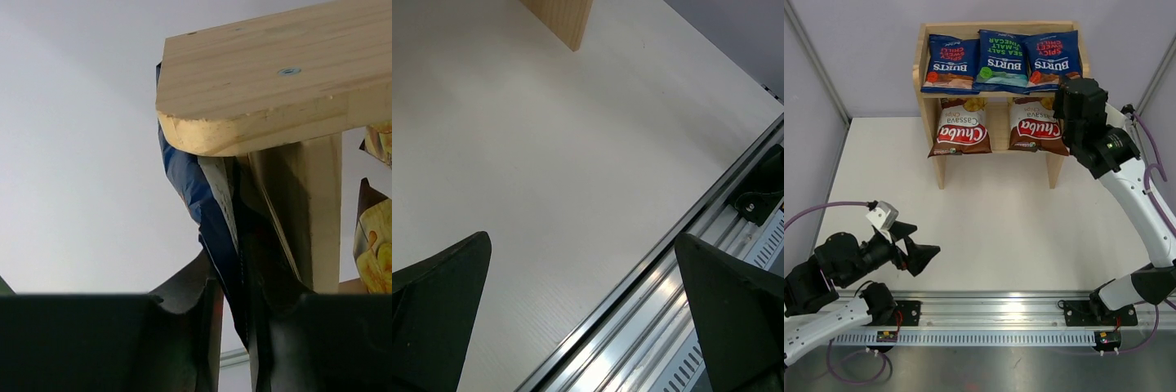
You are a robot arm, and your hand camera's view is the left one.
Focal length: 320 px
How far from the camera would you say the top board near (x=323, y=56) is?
14.6 cm
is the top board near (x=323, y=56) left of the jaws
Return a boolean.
false
